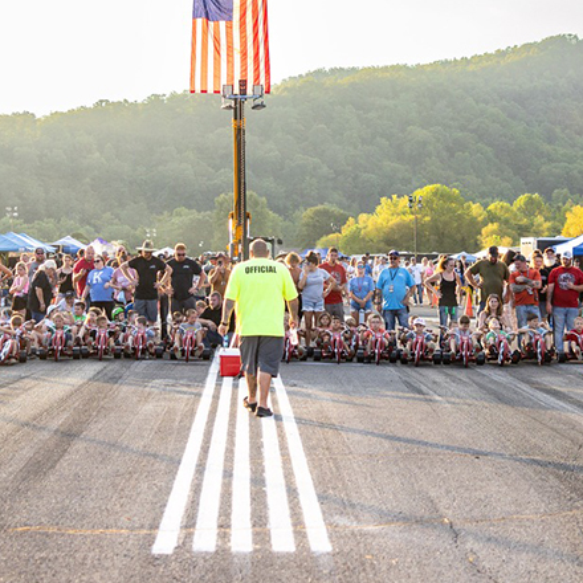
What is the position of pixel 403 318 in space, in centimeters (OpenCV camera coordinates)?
(182, 43, 1680)

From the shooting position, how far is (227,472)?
772 cm

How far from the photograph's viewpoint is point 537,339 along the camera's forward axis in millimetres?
16151

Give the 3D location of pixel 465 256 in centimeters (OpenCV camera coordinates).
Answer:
(843, -173, 4964)

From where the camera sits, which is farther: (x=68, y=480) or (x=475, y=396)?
(x=475, y=396)

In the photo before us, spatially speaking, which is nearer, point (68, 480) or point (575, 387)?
point (68, 480)

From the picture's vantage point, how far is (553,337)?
17.0 m

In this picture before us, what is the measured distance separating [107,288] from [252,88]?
401 inches

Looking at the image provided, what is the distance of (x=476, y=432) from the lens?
9.65 m

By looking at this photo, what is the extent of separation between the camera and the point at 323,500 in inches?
272

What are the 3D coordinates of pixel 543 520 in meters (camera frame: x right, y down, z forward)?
(1.56, 1.40, 6.50)

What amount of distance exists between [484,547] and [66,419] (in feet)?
17.7

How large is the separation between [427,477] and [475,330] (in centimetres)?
853

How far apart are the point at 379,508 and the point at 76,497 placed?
2.02 metres

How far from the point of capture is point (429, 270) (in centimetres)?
2833

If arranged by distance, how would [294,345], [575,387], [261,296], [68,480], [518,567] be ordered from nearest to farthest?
[518,567], [68,480], [261,296], [575,387], [294,345]

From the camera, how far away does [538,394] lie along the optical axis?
40.7ft

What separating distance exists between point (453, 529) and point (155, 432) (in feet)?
12.6

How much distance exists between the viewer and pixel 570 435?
9509 mm

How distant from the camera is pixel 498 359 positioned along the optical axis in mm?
15904

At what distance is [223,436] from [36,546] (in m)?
3.50

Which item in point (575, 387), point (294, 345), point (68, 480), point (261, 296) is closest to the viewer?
point (68, 480)

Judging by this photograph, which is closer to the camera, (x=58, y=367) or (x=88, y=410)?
(x=88, y=410)
